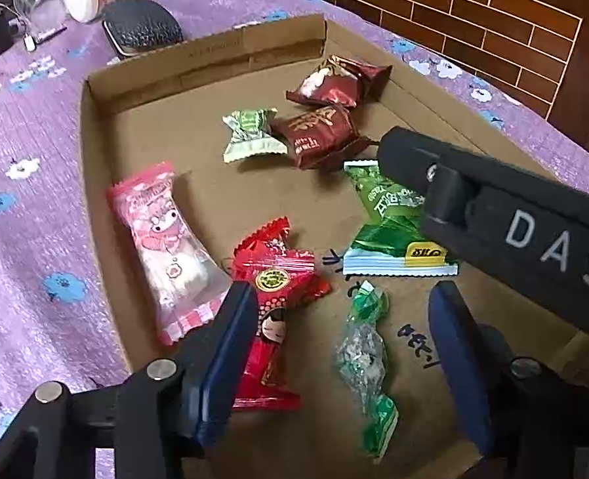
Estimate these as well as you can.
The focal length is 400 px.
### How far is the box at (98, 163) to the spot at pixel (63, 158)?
5.8 centimeters

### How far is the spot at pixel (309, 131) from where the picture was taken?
20.6 centimeters

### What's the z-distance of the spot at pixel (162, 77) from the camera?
27.3 centimeters

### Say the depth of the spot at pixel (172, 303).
16.3 centimeters

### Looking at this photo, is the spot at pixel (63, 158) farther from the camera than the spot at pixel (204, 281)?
yes

